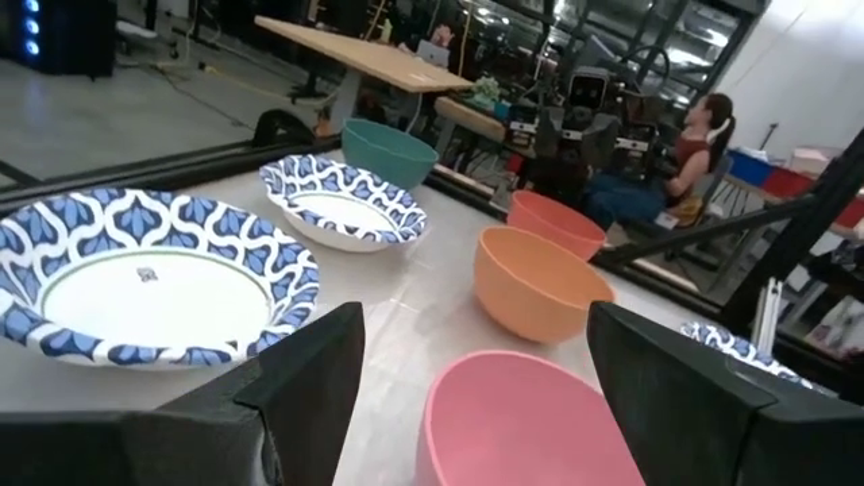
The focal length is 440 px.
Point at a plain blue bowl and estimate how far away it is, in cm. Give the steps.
Position in the image: (380, 153)
Opposite edges: (342, 132), (428, 172)
Size in pixels = √((428 − 342)² + (172 − 132)²) = 95 px
Physical size ≈ 13.1 cm
Depth = focal length × physical size / size in pixels = 440 × 13.1 / 95 = 60.7 cm
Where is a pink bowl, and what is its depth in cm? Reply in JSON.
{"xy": [517, 429], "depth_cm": 27.0}
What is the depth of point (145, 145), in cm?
206.7
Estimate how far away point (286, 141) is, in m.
0.69
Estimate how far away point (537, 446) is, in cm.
26.7
